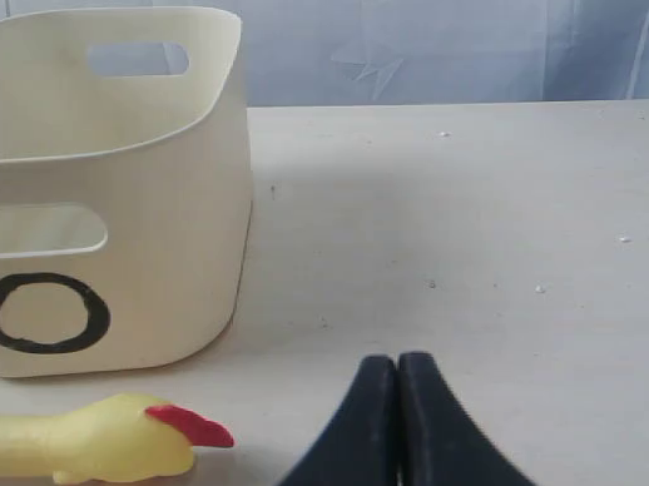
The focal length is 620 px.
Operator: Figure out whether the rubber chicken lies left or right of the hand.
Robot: The lateral correction needed for the rubber chicken is to the left.
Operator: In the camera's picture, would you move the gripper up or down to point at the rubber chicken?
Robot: For pointing at the rubber chicken, the required shift in the wrist image is down.
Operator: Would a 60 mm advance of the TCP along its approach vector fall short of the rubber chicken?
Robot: yes
